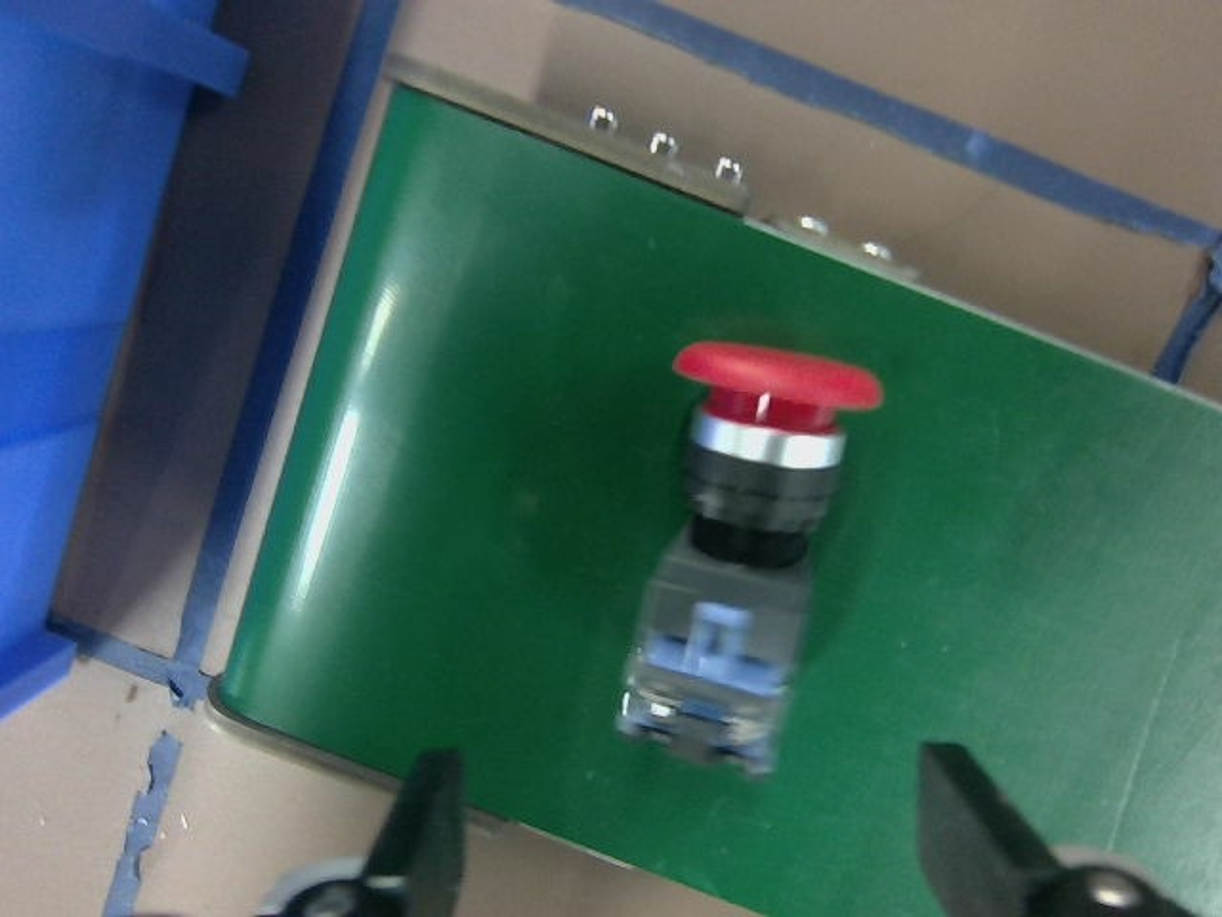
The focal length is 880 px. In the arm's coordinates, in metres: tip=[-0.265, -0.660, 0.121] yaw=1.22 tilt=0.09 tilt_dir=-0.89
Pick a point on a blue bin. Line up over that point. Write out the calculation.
Blue bin: at (100, 75)
Where the gripper would land: (679, 673)
Offset right in the image ≈ -0.133 m
Offset up in the image ≈ 0.137 m
Image right, in the arm's axes = (cos(yaw), sin(yaw)) = (cos(1.22), sin(1.22)) = (0.344, 0.939)
Image up, in the arm's axes = (-sin(yaw), cos(yaw)) = (-0.939, 0.344)
Move = offset right · image right + offset up · image up = -0.133 · (0.344, 0.939) + 0.137 · (-0.939, 0.344) = (-0.174, -0.078) m
New position = tip + move = (-0.265, -0.660) + (-0.174, -0.078) = (-0.439, -0.738) m
Distance to move = √((-0.174)² + (-0.078)²) = 0.191 m
Lined up before moving (within 0.02 m)? 0.191 ≥ 0.02, so no
